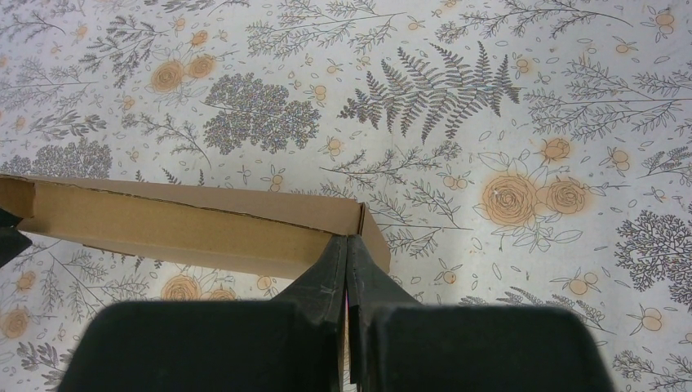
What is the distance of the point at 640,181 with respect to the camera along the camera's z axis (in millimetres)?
261

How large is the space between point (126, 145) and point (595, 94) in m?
0.444

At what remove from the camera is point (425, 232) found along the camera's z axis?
28.3cm

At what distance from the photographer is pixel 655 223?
0.252 metres

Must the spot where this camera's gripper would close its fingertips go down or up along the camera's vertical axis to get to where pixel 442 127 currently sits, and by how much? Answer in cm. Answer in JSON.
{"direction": "up", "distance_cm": 8.1}

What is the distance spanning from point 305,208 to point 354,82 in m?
0.211

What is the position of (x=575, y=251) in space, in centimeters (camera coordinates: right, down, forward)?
(16.6, 3.8, 25.7)

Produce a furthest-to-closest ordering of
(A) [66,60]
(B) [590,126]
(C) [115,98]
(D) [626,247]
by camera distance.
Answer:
(A) [66,60] → (C) [115,98] → (B) [590,126] → (D) [626,247]

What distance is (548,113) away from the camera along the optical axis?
11.38 inches

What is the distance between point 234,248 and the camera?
167 mm

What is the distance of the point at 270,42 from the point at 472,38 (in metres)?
0.201

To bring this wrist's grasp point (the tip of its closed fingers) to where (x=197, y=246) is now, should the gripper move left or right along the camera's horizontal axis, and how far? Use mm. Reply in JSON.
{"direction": "left", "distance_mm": 73}

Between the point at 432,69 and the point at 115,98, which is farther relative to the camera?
the point at 115,98

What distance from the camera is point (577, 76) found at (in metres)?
0.293

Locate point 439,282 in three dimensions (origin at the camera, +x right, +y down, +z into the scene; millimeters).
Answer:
(69, 63, 270)

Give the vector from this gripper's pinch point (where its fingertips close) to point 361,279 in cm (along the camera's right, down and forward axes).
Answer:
(0.4, 0.3, -5.6)

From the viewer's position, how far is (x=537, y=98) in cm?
29.5

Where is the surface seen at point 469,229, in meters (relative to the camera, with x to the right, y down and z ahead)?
(0.094, 0.023, 0.277)

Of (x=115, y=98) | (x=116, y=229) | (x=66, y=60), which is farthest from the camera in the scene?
(x=66, y=60)

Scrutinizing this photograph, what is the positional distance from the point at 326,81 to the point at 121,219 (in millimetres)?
223

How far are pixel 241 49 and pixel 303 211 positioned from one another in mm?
287

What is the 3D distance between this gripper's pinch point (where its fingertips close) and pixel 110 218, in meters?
0.131

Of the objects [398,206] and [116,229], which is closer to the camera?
[116,229]

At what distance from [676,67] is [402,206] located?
244 mm

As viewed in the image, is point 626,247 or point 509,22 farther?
point 509,22

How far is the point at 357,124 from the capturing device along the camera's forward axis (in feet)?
1.053

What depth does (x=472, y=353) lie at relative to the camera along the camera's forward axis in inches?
1.22
